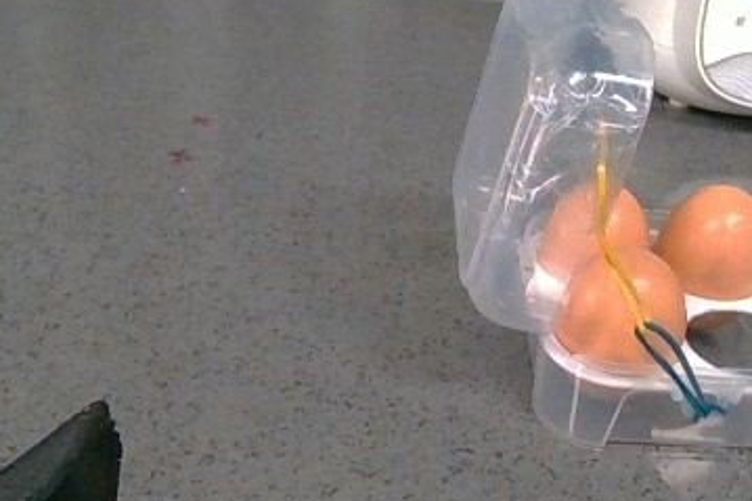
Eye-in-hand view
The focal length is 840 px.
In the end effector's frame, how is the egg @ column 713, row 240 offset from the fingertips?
Right: 4.3 inches; down: 2.9 inches; forward: 7.2 inches
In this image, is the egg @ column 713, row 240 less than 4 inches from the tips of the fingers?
Nope
